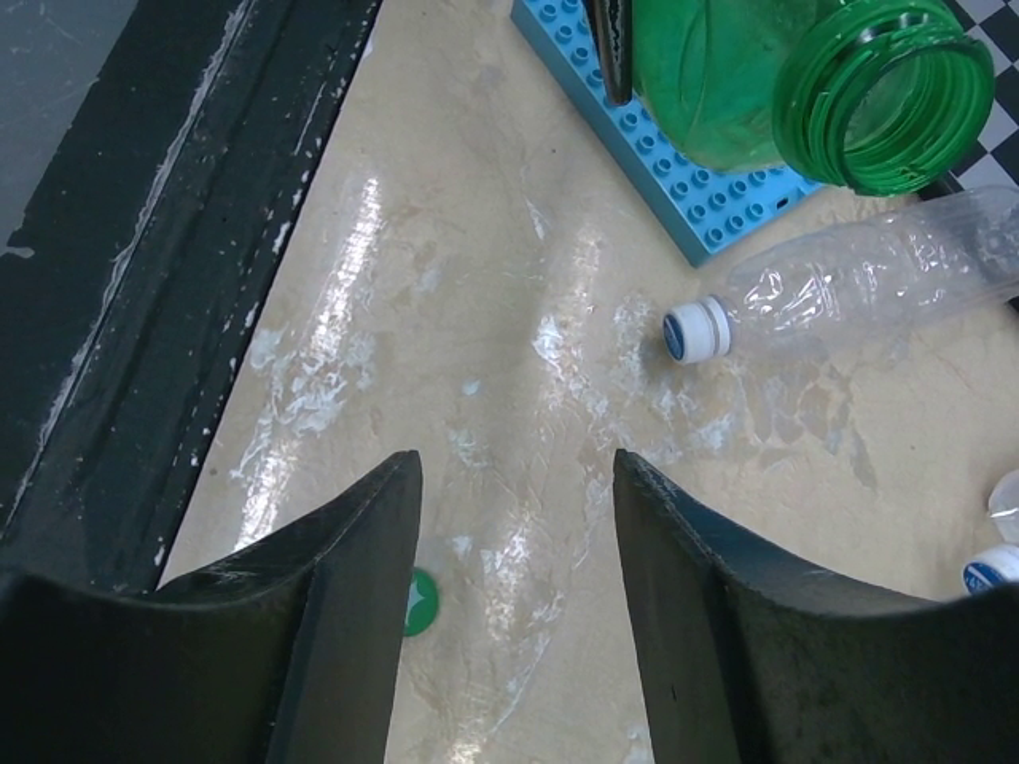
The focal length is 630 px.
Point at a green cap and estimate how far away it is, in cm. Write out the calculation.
Pixel: (422, 597)
Opposite edges: (418, 634), (428, 575)
Size in the image = sqrt((428 - 418)**2 + (634 - 575)**2) = 60 px
Real size ~ 2.5 cm
Distance = focal length * real size / size in the image = 630 * 2.5 / 60 = 26.2 cm
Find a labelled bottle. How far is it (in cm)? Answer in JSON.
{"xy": [833, 287], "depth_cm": 30.4}
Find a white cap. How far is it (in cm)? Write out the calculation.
Pixel: (698, 335)
Opposite edges: (666, 339), (727, 322)
Size in the image = sqrt((727 - 666)**2 + (339 - 322)**2) = 63 px
Real size ~ 3.1 cm
Distance = focal length * real size / size in the image = 630 * 3.1 / 63 = 31.0 cm
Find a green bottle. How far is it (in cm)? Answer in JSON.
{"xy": [868, 94], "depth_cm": 10.4}
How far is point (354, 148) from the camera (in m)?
0.331
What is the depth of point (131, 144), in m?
0.301
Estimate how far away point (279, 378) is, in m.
0.296
